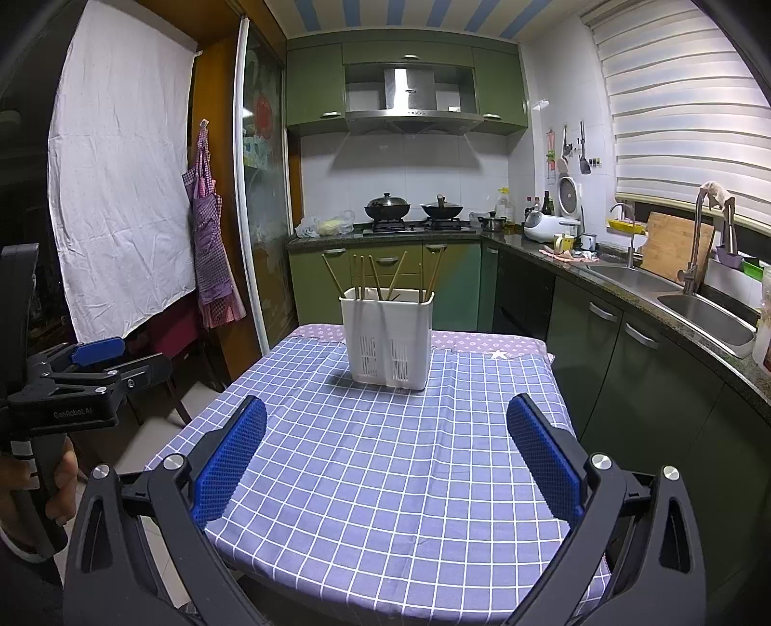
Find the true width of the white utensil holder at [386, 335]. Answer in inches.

5.5

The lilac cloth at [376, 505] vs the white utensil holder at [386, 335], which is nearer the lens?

lilac cloth

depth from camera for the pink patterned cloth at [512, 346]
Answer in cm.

60.4

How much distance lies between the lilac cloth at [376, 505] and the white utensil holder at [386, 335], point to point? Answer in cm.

25.4

